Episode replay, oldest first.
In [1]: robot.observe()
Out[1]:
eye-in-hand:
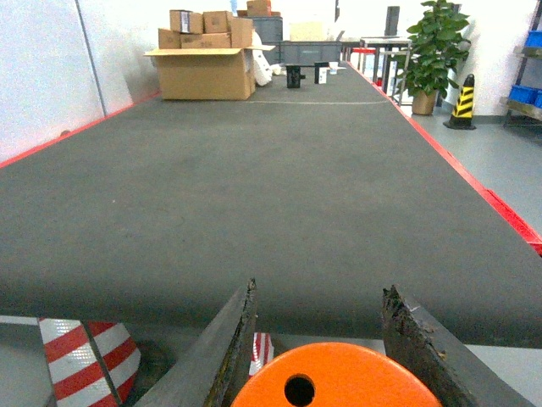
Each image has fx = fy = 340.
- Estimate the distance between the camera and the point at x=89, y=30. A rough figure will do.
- 55 inches.
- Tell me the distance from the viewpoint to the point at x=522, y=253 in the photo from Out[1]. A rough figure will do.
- 22 inches.
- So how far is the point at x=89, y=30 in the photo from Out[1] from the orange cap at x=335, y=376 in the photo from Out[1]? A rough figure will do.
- 68 inches.
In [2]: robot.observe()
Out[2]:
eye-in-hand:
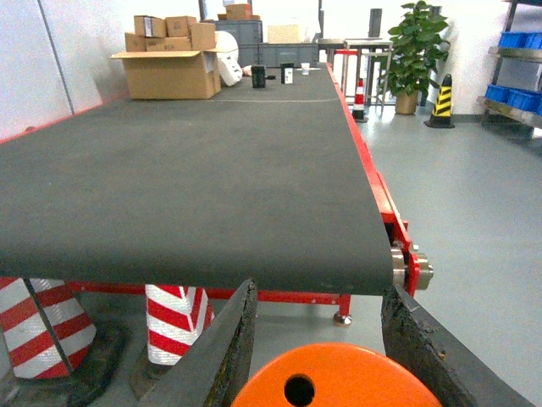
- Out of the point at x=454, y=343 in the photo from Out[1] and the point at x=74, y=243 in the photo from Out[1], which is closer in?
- The point at x=454, y=343 in the photo from Out[1].
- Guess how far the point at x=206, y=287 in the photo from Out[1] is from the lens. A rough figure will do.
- 20 inches.
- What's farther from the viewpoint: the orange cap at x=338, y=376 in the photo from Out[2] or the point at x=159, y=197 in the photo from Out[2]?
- The point at x=159, y=197 in the photo from Out[2].
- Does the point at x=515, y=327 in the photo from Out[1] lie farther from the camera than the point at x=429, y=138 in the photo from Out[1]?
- No.
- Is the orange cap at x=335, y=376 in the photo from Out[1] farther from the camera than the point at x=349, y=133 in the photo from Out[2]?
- No.
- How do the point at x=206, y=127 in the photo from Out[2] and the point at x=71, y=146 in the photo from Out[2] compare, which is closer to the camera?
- The point at x=71, y=146 in the photo from Out[2].
